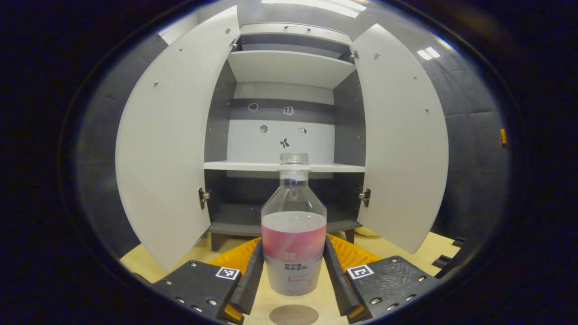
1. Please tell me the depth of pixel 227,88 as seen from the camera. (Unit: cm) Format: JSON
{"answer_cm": 47.9}
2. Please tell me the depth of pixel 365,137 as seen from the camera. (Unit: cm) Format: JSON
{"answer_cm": 42.5}
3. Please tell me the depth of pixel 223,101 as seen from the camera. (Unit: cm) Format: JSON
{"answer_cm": 47.1}
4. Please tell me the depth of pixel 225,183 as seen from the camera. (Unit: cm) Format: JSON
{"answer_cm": 52.5}
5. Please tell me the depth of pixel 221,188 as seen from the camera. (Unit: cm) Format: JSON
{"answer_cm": 48.6}
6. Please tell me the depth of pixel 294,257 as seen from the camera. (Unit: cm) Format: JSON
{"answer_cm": 9.7}
